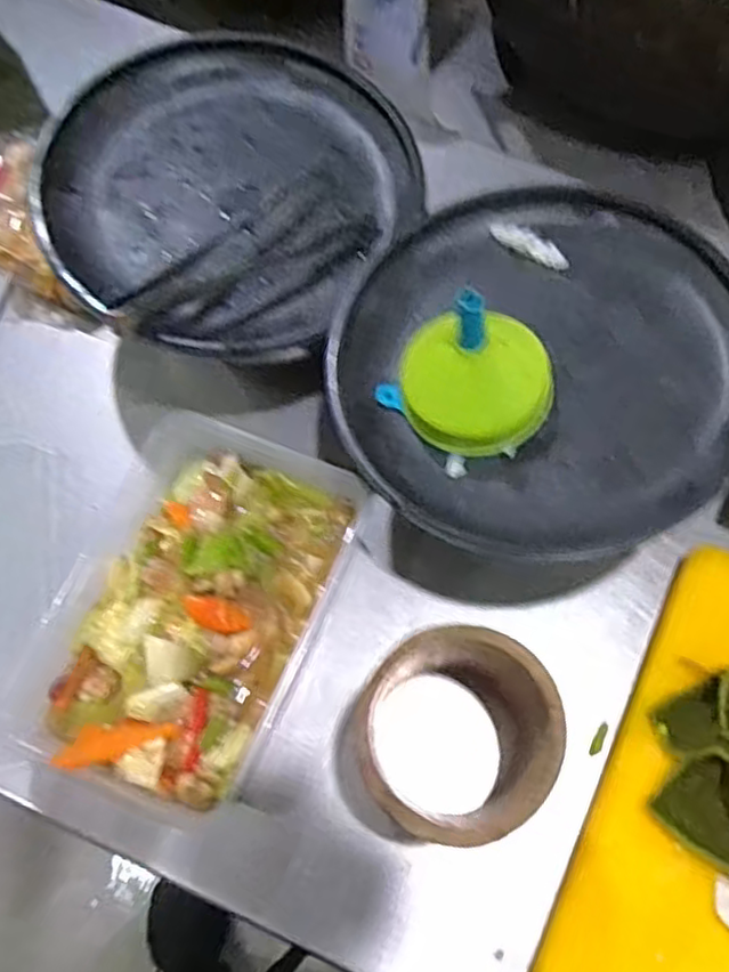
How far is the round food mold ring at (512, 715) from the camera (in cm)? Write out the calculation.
Edge pixels: (459, 624), (459, 848)
Physical span ≈ 12.3 cm
Apparent span = 848 - 624 = 224 px
Focal length ≈ 770 px
Depth = focal length × physical span / apparent span = 770 × 12.3 / 224 = 42.3 cm
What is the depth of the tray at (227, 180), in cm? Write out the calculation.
Edge pixels: (29, 199), (424, 199)
Physical span ≈ 26.1 cm
Apparent span = 424 - 29 = 395 px
Depth = focal length × physical span / apparent span = 770 × 26.1 / 395 = 50.9 cm
